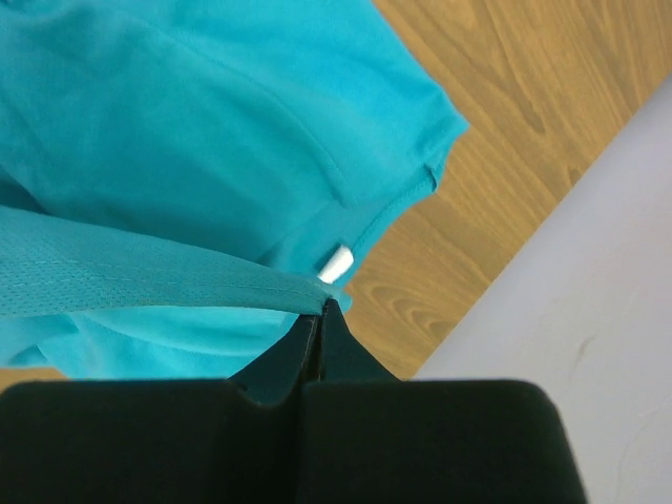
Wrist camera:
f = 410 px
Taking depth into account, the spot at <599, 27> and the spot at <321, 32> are 0.21 m apart.
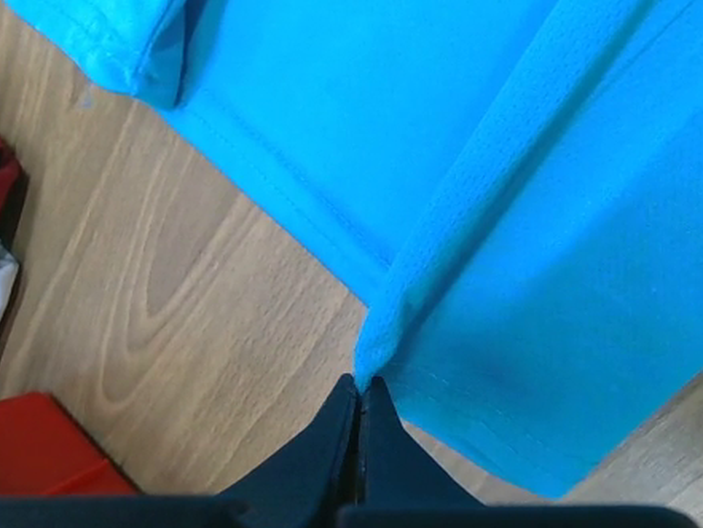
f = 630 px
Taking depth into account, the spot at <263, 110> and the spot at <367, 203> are 0.05 m apart.
